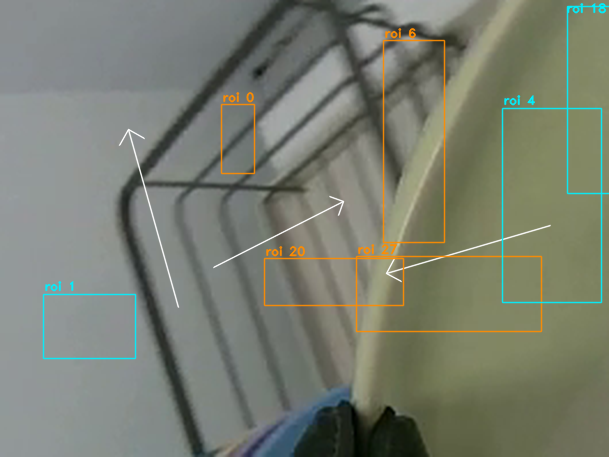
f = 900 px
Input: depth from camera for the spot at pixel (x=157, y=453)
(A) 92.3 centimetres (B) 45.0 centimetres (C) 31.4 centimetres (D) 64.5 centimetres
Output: D
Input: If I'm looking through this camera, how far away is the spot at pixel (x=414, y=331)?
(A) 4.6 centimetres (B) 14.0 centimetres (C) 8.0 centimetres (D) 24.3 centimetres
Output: B
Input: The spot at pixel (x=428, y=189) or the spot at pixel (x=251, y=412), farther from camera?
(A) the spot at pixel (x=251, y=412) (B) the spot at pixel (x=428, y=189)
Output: A
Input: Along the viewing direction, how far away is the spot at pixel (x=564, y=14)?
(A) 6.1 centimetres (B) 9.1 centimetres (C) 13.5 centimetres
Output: C
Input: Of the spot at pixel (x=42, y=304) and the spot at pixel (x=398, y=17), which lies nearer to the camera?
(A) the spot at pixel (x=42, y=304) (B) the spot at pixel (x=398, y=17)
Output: B
